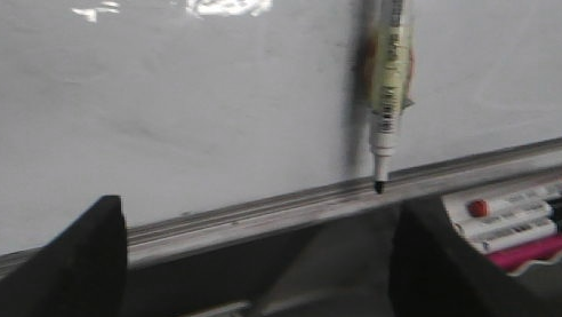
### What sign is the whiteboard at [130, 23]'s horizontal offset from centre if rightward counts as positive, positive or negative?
negative

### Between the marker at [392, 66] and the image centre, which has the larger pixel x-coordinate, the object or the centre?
the object

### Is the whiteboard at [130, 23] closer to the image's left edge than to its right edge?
yes

